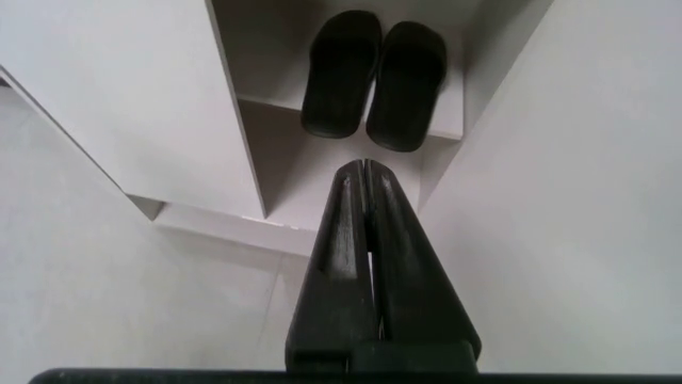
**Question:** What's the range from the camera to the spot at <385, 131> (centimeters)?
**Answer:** 43.7 cm

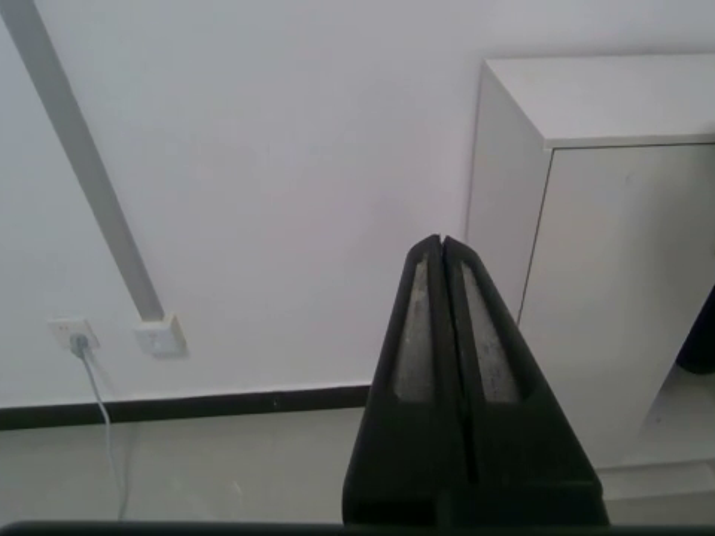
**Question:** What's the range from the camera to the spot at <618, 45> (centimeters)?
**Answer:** 59.3 cm

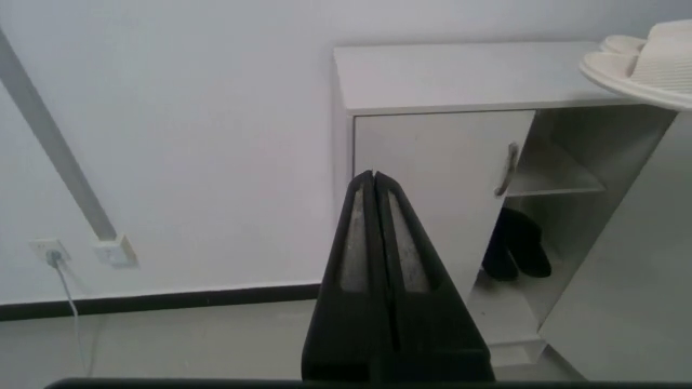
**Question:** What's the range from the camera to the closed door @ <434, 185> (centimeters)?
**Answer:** 47.2 cm

